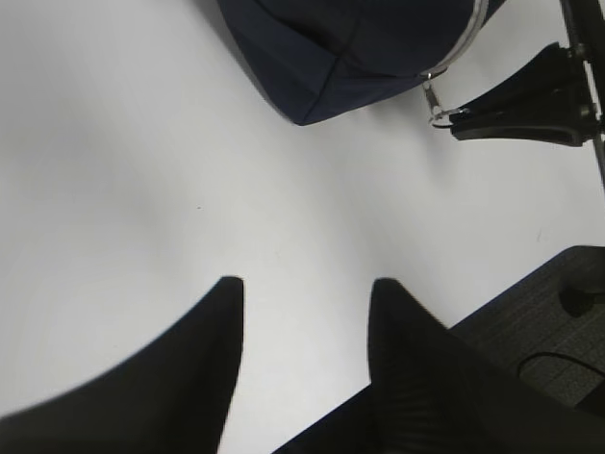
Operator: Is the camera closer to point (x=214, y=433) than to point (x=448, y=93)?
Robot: yes
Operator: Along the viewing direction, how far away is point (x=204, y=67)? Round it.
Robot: about 34 cm
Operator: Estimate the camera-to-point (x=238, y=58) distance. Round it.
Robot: about 35 cm
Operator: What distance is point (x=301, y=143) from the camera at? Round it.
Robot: about 35 cm
